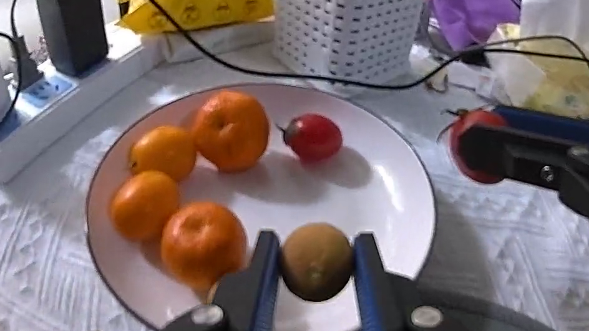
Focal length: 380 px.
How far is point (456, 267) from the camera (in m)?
0.192
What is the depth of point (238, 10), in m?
0.316
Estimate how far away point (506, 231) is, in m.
0.212
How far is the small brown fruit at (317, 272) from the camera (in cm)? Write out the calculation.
Real span ≈ 2.4 cm
Edge pixels: (317, 223), (317, 301)
Span in pixels = 301 - 223 = 78 px
Depth = focal length * real span / span in pixels = 380 * 2.4 / 78 = 11.7 cm
